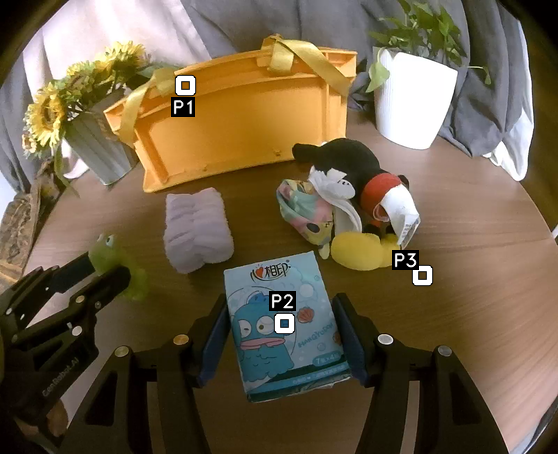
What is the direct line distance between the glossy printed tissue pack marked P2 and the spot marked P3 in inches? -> 5.4 in
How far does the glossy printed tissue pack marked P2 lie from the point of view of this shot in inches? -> 3.7 in
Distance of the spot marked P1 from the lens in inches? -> 6.0 in
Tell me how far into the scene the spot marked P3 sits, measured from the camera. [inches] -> 6.2 in
